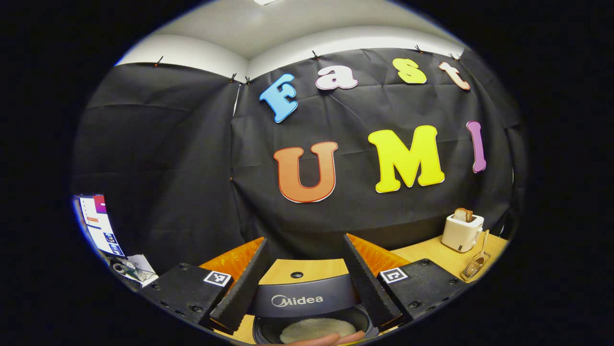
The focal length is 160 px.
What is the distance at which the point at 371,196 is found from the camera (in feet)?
1.904

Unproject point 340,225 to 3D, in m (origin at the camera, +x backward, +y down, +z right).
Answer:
(-0.605, 0.244, 0.147)

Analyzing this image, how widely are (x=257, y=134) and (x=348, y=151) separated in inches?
18.87

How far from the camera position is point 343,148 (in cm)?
62.8

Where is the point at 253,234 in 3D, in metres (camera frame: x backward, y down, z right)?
(-0.723, 0.361, -0.279)

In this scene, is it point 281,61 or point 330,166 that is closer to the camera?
point 330,166

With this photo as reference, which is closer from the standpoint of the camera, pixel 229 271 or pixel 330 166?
pixel 229 271

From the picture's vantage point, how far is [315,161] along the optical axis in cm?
66.0

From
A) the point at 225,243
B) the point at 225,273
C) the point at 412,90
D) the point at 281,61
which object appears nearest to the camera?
the point at 225,273

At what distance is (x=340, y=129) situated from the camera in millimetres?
636

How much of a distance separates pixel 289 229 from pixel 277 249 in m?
0.175

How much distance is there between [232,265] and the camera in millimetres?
81

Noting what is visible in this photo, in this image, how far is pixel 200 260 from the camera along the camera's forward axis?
0.502 metres

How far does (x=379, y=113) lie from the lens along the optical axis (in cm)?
56.4

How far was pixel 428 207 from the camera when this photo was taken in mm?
494

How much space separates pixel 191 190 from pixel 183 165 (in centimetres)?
14.5

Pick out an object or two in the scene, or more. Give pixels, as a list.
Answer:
- toaster [461,233]
- monitor [98,223]

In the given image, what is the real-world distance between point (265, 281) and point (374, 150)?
30.35 inches
